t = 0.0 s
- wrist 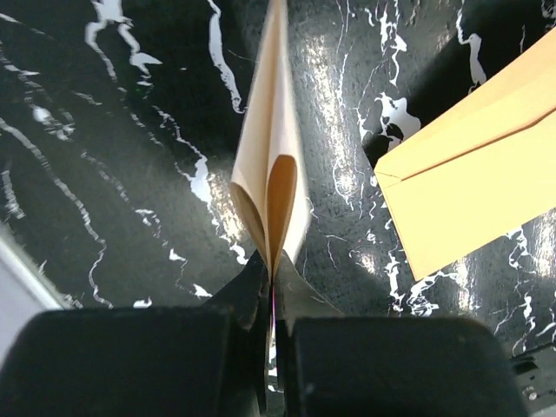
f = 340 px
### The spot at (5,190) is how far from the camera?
approx. 0.179 m

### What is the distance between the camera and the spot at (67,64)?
approx. 0.159 m

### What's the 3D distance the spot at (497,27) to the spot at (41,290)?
approx. 0.315 m

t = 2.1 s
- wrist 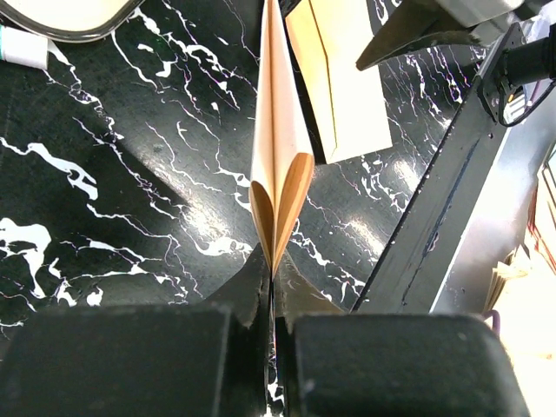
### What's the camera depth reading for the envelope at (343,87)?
approx. 0.377 m

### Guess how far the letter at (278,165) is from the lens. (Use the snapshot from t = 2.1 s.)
approx. 0.108 m

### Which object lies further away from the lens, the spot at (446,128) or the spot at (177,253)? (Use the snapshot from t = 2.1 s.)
the spot at (446,128)

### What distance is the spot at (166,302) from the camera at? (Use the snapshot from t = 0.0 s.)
approx. 0.232 m

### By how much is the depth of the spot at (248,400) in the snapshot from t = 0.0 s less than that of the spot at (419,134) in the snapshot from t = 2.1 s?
0.388 m

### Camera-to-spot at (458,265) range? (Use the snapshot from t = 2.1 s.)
approx. 0.499 m

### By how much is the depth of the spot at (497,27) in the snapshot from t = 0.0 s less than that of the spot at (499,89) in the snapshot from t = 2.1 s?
0.366 m

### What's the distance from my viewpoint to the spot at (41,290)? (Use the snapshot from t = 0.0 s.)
approx. 0.209 m

